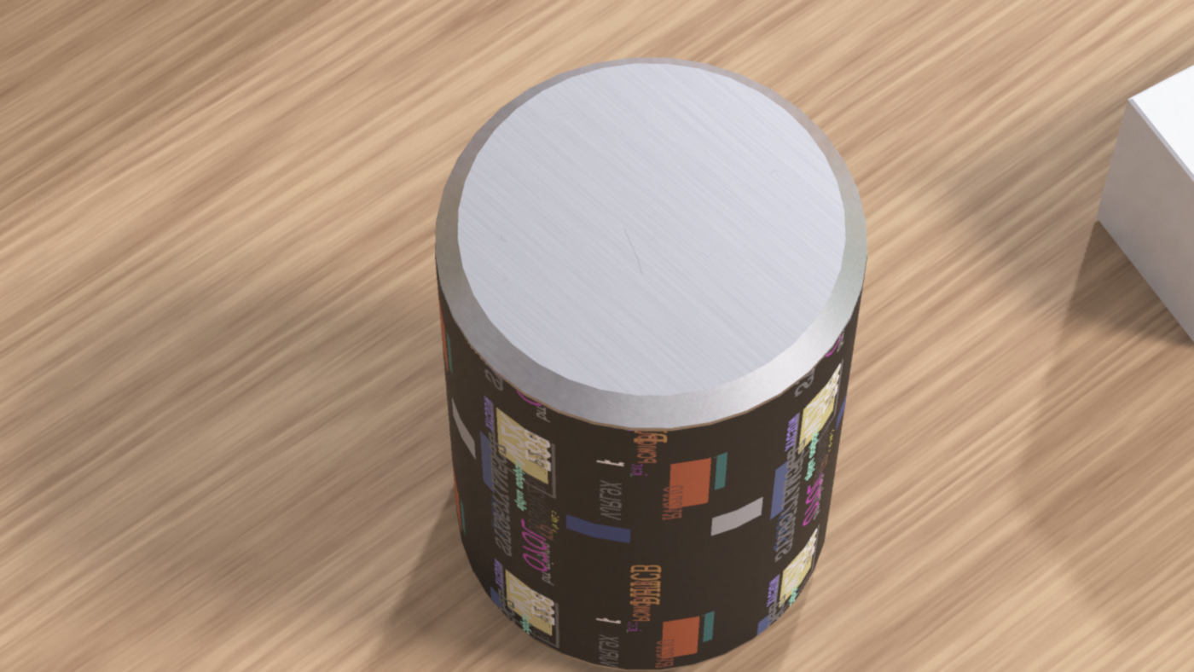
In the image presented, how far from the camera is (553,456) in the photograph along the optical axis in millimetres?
541

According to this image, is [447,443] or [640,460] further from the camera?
[447,443]

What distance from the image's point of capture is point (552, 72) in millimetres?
685

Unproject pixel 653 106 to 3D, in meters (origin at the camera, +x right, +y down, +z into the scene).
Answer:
(0.010, -0.040, 0.550)

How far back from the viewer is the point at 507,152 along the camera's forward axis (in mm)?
545

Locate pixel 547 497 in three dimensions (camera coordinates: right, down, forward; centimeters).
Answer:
(-0.9, 2.8, 55.6)

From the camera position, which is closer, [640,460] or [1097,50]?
[640,460]

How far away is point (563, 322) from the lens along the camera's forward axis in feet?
1.734

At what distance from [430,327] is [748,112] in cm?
12.7

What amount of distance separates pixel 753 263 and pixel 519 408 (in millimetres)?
46

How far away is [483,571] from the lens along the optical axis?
0.612m

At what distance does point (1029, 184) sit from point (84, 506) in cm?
20.9

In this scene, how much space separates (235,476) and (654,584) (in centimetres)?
10.4

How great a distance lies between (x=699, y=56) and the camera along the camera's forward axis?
0.687m

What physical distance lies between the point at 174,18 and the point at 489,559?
0.527ft

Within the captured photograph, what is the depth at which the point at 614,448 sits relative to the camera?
53.1 cm

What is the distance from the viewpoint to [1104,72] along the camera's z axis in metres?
0.685

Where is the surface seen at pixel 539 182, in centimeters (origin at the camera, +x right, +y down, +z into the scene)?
(-1.0, -2.6, 54.2)

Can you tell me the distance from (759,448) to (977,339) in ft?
0.409

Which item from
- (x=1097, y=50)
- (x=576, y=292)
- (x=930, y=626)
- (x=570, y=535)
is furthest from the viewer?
(x=1097, y=50)

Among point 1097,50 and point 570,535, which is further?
point 1097,50

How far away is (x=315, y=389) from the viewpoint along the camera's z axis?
0.647 m

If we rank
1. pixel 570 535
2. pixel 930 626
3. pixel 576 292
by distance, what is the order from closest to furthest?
pixel 576 292, pixel 570 535, pixel 930 626
